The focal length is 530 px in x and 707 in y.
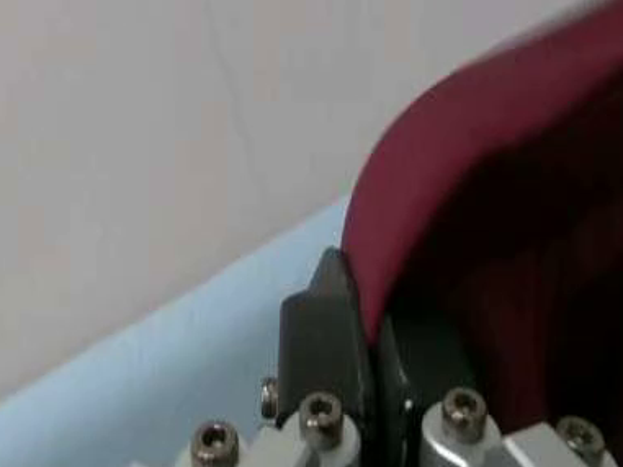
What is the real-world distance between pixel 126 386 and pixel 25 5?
30.7 cm

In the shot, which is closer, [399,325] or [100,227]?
[399,325]

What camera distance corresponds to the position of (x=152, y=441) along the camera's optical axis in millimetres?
485

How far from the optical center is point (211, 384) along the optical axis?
0.499 meters

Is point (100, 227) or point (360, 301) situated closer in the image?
point (360, 301)

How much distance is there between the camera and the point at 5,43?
0.541 metres

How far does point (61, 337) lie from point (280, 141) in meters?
0.299

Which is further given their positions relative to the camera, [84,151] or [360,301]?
[84,151]

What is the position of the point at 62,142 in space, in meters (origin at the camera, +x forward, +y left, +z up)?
(0.565, 0.265, 0.072)

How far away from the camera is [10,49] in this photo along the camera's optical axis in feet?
1.780

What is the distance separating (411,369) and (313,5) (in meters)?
0.574

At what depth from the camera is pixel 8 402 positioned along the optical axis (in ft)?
1.854

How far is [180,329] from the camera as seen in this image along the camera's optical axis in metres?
0.538

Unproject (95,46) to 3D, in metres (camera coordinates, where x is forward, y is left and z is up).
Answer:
(0.565, 0.228, 0.147)

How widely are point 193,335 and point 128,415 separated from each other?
0.084 meters

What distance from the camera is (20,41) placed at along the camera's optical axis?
54.4 cm

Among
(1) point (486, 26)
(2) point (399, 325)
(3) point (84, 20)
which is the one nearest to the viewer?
(2) point (399, 325)

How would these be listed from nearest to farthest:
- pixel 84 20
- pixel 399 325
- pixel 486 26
pixel 399 325 < pixel 84 20 < pixel 486 26

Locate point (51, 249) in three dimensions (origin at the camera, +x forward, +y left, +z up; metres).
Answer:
(0.571, 0.283, -0.013)

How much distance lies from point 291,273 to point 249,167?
0.128 m

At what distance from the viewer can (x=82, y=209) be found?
577 mm

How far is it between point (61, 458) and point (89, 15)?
0.337 m

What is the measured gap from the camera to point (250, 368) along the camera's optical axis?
0.508m
